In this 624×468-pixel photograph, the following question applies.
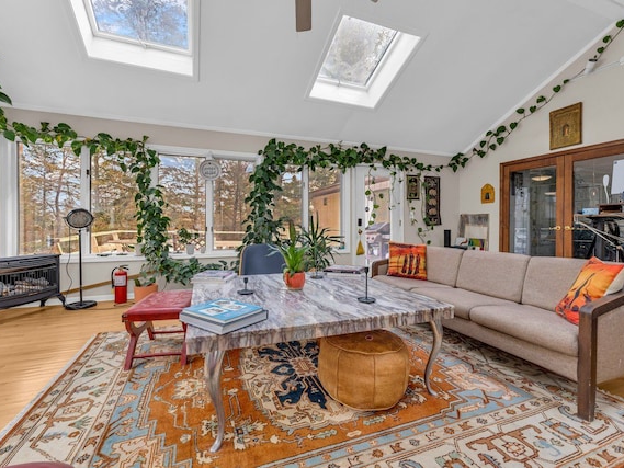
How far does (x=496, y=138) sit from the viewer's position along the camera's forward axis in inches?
208

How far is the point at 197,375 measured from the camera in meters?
2.21

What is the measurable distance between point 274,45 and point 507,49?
2.94 meters

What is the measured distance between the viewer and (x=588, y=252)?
13.4ft

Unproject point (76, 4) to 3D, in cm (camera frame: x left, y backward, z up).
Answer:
(230, -320, 224)

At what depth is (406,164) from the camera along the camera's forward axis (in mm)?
5581

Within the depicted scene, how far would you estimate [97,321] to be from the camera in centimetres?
345

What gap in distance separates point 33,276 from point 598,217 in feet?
20.9

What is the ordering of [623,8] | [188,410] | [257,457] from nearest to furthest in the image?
[257,457]
[188,410]
[623,8]

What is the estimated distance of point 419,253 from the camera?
3636 mm

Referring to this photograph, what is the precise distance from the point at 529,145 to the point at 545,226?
1.26m

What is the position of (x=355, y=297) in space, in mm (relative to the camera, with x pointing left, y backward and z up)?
(-279, -2012, -400)

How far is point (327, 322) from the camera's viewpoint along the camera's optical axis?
5.06 ft

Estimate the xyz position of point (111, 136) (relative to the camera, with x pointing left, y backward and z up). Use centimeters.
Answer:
(256, -419, 125)

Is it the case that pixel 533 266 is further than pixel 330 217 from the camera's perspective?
No

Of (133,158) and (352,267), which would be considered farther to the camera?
(133,158)

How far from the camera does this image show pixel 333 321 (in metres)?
1.56

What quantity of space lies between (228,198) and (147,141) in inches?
50.0

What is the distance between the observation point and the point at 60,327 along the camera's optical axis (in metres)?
3.26

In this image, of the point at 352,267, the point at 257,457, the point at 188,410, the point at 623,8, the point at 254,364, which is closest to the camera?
the point at 257,457

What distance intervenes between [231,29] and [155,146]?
6.16 ft

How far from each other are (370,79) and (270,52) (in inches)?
63.3

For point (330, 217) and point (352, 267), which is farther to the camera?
point (330, 217)
